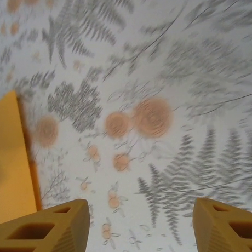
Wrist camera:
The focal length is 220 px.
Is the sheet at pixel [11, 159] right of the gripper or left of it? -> Left.
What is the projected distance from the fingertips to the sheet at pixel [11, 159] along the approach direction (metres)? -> Roughly 0.181 metres.
